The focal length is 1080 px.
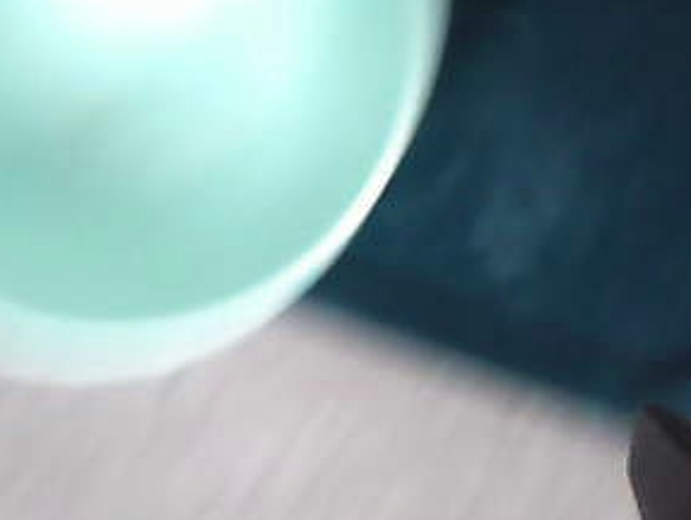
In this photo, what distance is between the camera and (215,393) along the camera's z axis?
0.26 meters

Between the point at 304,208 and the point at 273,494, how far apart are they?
90 millimetres

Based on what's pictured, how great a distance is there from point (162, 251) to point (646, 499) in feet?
0.37

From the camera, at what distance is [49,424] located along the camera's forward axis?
0.851ft

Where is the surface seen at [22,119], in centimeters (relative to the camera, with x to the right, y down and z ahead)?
(-7.0, -3.0, 22.9)

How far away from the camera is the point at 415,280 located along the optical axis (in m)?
0.24

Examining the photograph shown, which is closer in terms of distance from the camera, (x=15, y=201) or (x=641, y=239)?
(x=15, y=201)

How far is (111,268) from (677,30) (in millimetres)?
125

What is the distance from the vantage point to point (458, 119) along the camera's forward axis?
0.24m

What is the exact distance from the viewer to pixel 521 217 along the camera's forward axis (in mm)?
238

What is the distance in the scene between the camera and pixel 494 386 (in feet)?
0.82

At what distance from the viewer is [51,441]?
0.853 ft

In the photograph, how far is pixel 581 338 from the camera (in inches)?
9.50

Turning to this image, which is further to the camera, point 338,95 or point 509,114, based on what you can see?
point 509,114

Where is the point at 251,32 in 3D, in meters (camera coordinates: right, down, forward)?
(-0.020, -0.049, 0.230)

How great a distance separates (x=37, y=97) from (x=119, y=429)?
82 millimetres

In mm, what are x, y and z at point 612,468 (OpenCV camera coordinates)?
(58, 46, 250)

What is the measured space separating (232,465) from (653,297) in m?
0.10

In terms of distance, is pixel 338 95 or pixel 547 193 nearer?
pixel 338 95

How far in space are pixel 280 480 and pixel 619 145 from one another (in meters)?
0.11

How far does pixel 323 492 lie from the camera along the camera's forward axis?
0.26m
